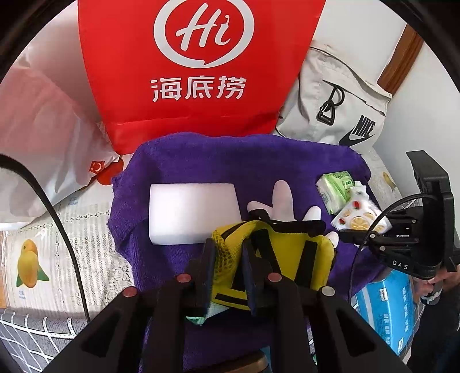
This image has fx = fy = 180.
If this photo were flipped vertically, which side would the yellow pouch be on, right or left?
right

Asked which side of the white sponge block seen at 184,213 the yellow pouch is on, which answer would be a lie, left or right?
left

